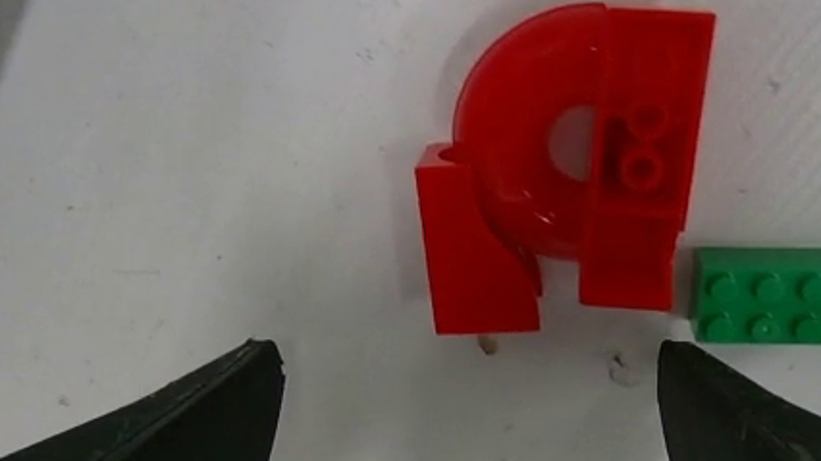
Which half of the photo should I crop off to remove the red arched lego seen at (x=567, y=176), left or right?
right
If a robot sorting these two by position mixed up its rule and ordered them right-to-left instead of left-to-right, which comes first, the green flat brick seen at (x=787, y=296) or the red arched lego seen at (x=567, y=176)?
the green flat brick
